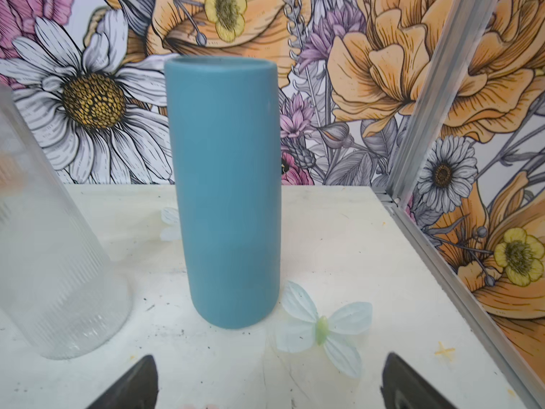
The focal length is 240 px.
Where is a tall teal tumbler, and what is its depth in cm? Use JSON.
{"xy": [222, 91], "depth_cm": 13.1}
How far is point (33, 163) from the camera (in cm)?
17.4
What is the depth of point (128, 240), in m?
0.347
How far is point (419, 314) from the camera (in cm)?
27.7
